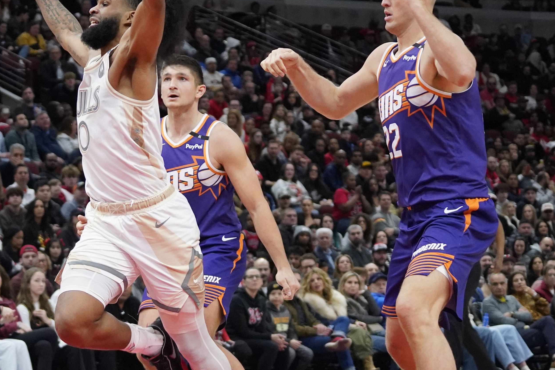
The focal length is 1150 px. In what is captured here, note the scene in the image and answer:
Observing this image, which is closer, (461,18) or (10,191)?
(10,191)

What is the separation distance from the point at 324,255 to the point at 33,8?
8.35 meters

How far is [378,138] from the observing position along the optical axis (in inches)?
760

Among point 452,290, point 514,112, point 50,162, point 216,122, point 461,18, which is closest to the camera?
point 452,290

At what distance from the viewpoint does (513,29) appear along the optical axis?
28.8 meters

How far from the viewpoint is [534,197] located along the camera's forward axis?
1762 cm

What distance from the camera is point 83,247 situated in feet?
15.3

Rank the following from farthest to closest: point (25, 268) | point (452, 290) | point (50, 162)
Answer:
point (50, 162) > point (25, 268) > point (452, 290)

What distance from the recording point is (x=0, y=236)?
12322 millimetres

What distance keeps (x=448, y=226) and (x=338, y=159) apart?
12.2 meters

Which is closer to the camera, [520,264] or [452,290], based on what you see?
[452,290]

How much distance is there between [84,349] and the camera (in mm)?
9758

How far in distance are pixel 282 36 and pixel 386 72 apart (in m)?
19.7

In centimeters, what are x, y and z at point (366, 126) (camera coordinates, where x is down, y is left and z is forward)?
(-108, -164, 2108)

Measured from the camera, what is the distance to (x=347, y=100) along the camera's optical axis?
513 cm

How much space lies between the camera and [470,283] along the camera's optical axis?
7195mm

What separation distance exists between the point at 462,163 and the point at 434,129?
0.58 ft

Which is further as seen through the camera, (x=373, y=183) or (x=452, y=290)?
(x=373, y=183)

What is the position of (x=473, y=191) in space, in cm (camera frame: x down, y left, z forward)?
(3, -80, 466)

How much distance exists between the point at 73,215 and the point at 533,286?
5.55m

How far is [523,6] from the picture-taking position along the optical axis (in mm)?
29566

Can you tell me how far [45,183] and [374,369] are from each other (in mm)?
4252

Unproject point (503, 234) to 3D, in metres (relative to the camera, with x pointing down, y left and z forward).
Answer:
(0.42, -1.90, 9.60)
